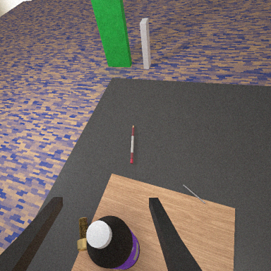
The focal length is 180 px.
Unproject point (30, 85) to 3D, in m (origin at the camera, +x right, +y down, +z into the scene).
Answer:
(-1.305, -0.621, 2.163)

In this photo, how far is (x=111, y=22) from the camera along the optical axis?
1.75 metres

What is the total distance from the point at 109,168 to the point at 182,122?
253 mm

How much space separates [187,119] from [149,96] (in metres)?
0.16

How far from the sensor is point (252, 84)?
169.6 cm

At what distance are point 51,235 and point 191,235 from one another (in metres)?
0.30

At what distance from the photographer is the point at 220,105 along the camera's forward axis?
57.1 centimetres

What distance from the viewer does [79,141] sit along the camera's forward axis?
553 mm

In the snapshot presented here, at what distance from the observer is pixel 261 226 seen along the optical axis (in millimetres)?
375

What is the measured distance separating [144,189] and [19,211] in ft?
4.04

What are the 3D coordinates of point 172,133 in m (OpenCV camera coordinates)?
(0.104, -0.005, 0.530)

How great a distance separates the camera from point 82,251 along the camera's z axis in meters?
0.37

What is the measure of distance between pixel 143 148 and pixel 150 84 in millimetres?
277

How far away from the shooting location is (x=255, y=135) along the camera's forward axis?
0.50m

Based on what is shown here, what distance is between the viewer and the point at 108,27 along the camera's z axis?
5.859 feet

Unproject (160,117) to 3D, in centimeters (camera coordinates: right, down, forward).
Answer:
(7.4, -5.6, 57.2)

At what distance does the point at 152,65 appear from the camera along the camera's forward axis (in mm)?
2069
